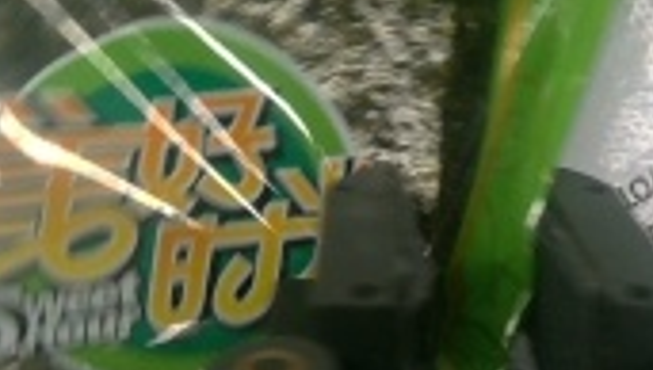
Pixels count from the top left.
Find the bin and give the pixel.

Not in view

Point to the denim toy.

Can't see any denim toy

